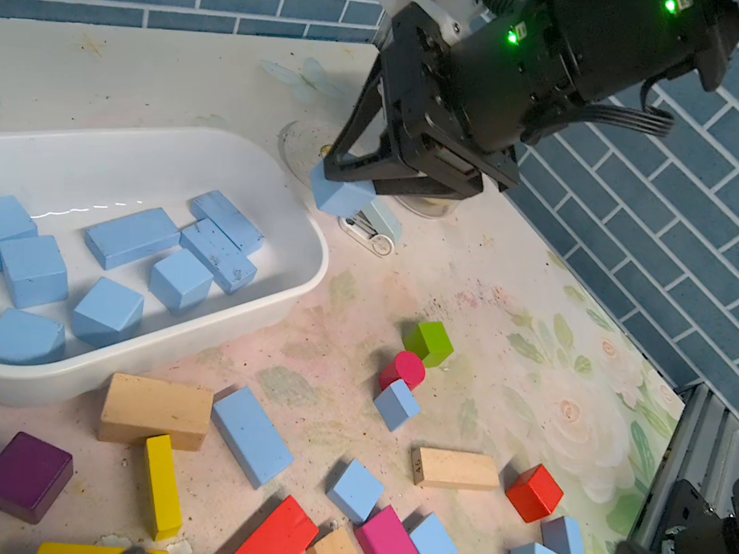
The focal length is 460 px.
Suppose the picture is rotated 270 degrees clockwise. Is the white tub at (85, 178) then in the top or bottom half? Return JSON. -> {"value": "bottom"}
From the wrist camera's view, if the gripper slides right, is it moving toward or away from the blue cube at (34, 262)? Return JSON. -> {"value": "away from"}
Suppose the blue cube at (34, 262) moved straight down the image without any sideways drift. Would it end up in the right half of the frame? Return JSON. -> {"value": "no"}
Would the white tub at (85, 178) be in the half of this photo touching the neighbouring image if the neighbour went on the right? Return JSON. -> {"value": "no"}
